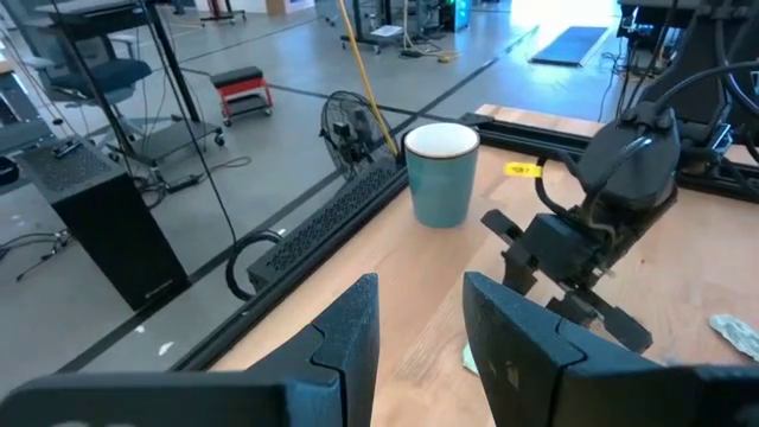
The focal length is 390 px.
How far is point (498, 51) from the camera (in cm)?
398.4
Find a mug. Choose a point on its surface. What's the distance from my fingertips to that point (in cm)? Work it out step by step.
Where the fingertips would meet: pixel (418, 284), depth: about 11.0 cm
Mug: pixel (441, 174), depth: about 46.3 cm
Forward = object depth - fingertip depth = 46.3 - 11.0 = 35.3 cm
Right of the fingertips: about 6.1 cm
Down from the fingertips: about -7.0 cm
Straight-line distance = sqrt(forward^2 + right^2 + down^2) = sqrt(35.3^2 + 6.1^2 + (-7.0)^2) = 36.5 cm
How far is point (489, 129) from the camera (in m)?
0.722
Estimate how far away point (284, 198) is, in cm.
214.4
